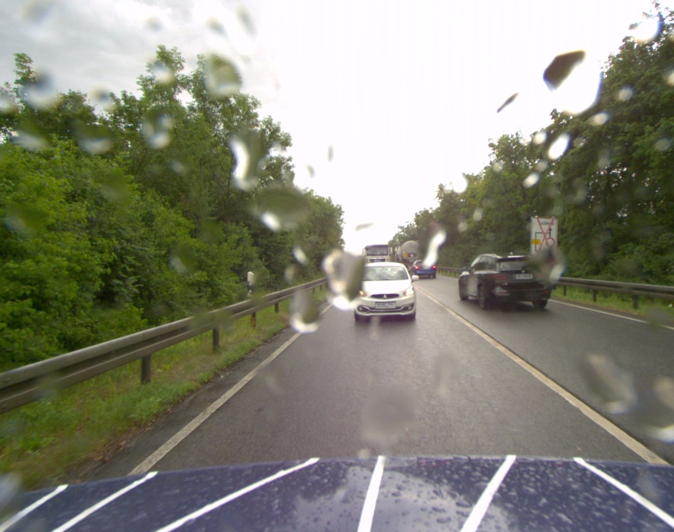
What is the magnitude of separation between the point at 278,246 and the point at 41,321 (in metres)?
18.6

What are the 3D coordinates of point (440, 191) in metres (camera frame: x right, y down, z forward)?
(13.80, -9.73, 48.74)

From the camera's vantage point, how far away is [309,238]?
41.0m

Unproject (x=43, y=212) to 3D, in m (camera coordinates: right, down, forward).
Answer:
(-4.08, -0.76, 5.96)

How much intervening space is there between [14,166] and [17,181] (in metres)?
1.30

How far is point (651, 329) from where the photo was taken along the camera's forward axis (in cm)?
740

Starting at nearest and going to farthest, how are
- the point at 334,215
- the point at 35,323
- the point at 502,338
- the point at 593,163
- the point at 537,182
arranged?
the point at 35,323 < the point at 502,338 < the point at 593,163 < the point at 537,182 < the point at 334,215

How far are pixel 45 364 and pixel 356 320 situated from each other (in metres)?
6.20

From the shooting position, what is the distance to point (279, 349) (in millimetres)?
7580

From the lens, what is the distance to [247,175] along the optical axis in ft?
69.6

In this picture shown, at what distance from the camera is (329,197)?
166 feet

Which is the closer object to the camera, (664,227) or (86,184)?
(86,184)

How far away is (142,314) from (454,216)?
40983 mm

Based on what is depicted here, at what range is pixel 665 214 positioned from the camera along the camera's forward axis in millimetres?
13027

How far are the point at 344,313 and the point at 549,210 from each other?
86.3ft

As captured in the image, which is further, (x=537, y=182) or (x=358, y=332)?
(x=537, y=182)

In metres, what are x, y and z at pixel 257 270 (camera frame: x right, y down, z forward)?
(-3.65, 0.22, 18.94)

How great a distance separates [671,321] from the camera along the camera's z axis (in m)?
7.87

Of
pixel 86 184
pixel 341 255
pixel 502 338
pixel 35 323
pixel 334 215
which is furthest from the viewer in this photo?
pixel 341 255

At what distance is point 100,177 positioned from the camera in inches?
388

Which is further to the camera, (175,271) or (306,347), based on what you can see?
(175,271)

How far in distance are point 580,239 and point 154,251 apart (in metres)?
20.1

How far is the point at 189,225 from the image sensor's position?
530 inches
